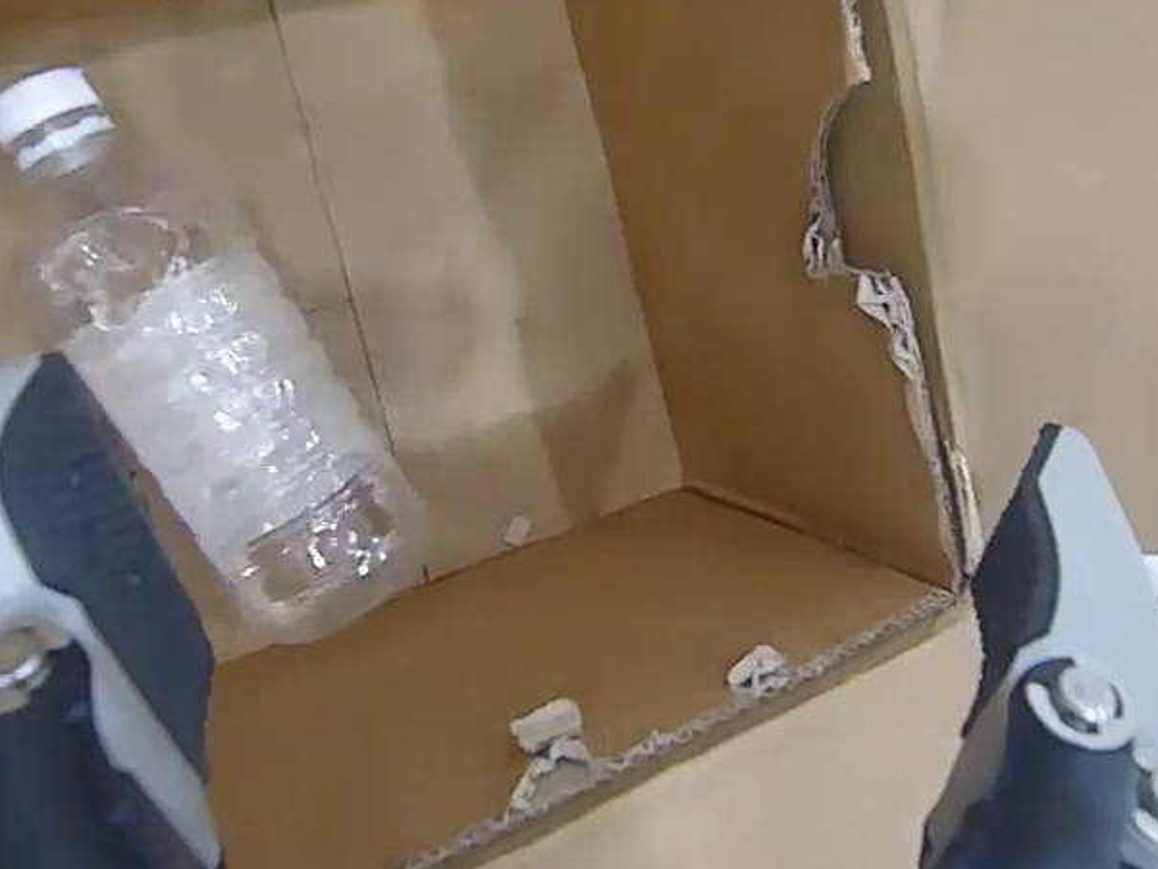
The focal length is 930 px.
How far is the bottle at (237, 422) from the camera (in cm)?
27.9
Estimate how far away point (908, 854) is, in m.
0.227
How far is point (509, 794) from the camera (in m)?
0.209
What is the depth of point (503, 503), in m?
0.363
